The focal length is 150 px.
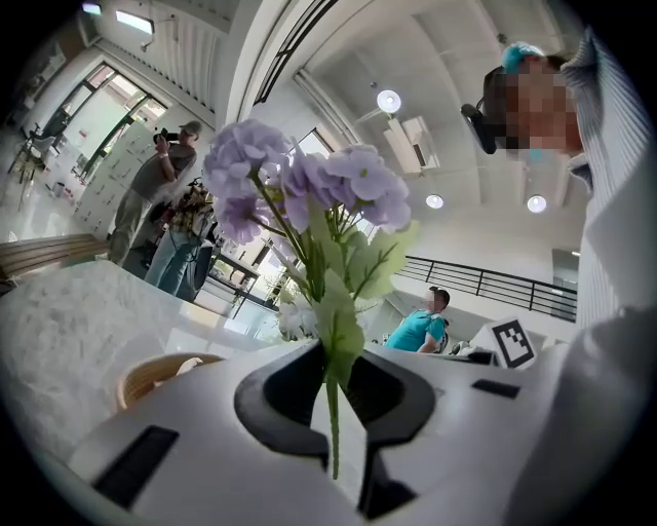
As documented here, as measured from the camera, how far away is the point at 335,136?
136.37 inches

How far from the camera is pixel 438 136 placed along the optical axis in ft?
10.285

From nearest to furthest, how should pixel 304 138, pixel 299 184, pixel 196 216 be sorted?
1. pixel 299 184
2. pixel 196 216
3. pixel 304 138

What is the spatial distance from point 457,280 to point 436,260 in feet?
3.162

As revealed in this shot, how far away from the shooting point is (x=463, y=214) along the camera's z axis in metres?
4.380

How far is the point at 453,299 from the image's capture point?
12.654ft

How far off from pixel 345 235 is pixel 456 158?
5.900 metres

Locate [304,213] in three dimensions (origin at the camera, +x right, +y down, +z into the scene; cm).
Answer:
(-1.6, -3.3, 10.3)

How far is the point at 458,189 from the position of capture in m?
4.033

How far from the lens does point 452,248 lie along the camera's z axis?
4.360 m

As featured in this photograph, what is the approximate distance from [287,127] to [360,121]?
193.4cm

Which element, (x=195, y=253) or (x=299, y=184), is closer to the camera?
(x=299, y=184)

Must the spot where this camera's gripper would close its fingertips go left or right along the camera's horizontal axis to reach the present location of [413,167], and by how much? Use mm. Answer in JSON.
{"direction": "right", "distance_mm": 2397}

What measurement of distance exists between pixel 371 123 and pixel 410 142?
1441 mm

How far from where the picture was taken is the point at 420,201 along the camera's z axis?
17.541 feet

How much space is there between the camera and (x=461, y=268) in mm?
3970

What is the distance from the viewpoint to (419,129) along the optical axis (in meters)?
2.685

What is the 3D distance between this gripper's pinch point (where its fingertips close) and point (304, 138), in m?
4.522

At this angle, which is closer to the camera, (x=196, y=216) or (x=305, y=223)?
(x=305, y=223)

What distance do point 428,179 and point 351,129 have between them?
308.0 centimetres

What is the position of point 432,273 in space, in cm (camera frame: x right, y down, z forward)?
(354.3, 40.3, 467.7)

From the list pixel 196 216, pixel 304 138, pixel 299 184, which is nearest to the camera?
pixel 299 184

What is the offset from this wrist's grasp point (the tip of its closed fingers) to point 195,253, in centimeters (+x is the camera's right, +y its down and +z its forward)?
(-116.3, -12.9, 100.6)

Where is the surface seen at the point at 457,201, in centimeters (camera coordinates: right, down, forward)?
(461.6, -214.6, 440.1)

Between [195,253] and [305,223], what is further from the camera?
[195,253]

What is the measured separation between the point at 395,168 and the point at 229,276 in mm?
5755
